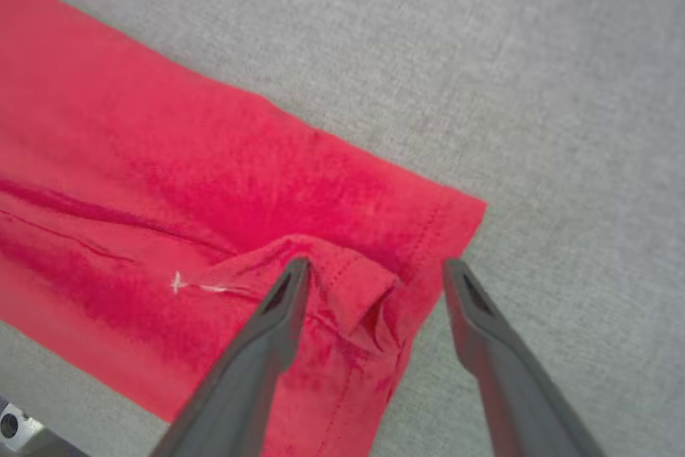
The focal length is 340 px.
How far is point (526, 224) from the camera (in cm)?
14.1
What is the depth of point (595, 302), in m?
0.139
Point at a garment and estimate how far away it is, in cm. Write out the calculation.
Location: (130, 189)
Endpoints: (83, 368), (218, 83)
Span in the image = √((218 − 83)² + (368 − 83)²) = 315 px
Real span ≈ 14.5 cm
Distance = focal length × real span ÷ span in the image = 340 × 14.5 ÷ 315 = 15.7 cm
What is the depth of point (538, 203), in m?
0.141
